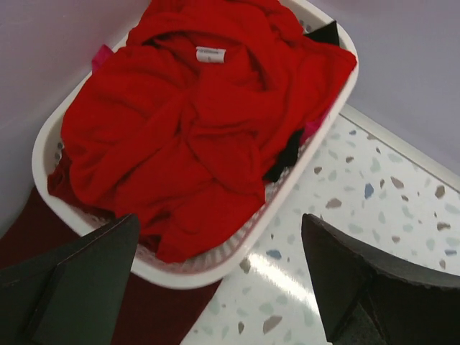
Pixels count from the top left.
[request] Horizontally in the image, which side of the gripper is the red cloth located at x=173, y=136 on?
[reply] Left
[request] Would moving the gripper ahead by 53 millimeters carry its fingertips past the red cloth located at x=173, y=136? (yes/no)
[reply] No
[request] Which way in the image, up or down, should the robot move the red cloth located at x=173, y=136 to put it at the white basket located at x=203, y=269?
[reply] Down
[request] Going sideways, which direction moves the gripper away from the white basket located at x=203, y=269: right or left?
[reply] Right
